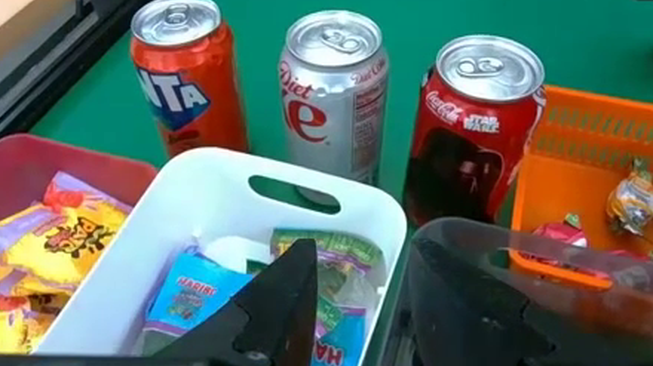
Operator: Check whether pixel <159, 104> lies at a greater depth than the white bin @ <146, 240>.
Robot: yes
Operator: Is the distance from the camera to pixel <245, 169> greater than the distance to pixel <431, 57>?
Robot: no
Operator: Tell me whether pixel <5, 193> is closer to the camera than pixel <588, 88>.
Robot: yes
